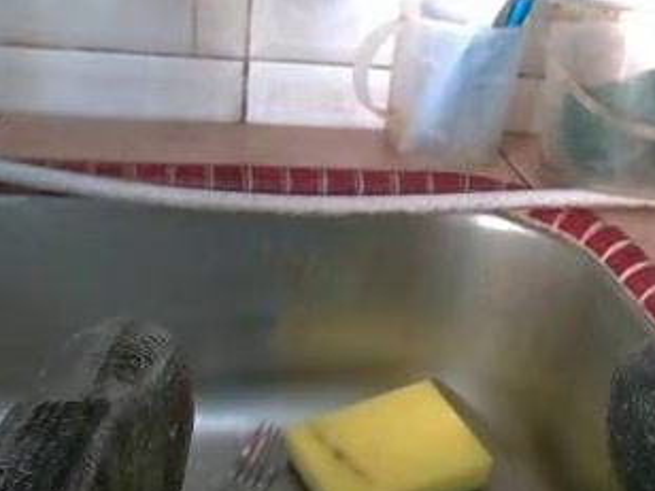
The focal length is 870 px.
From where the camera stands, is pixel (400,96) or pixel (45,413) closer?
pixel (45,413)
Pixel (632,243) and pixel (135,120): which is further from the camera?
pixel (135,120)
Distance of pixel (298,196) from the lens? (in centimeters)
41.9
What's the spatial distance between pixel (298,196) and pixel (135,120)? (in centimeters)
11.6
